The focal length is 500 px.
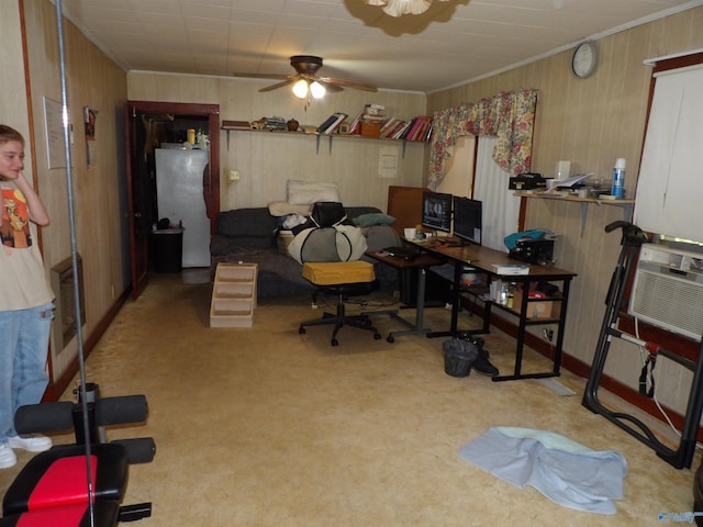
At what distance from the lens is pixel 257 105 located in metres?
5.96

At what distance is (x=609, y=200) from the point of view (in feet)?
10.3

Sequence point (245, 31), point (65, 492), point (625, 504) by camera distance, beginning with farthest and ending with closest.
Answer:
point (245, 31) > point (625, 504) > point (65, 492)

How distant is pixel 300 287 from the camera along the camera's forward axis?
17.0 ft

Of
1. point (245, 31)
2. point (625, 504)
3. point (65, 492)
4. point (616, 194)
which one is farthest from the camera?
point (245, 31)

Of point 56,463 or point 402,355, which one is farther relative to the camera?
point 402,355

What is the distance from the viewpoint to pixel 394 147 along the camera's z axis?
6.43 metres

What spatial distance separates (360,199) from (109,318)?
11.0 feet

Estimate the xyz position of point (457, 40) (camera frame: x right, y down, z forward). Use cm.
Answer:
(80, -168, 372)

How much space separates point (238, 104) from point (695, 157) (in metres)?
4.71

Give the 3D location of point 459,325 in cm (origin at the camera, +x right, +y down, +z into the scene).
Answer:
(103, 59, 473)

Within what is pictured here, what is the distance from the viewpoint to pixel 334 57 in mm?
4496

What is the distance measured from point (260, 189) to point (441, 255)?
9.00ft

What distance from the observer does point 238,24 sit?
3598 millimetres

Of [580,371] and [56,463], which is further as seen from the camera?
[580,371]

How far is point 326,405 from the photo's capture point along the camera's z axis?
307 cm

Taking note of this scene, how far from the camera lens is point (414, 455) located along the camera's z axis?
2.58 m

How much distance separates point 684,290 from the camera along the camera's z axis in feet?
8.98

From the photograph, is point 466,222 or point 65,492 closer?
point 65,492

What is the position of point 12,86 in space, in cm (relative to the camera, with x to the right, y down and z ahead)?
(-170, -89, 249)

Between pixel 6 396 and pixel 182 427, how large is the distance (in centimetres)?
86

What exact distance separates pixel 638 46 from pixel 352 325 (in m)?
2.88

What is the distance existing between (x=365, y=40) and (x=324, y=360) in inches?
98.2
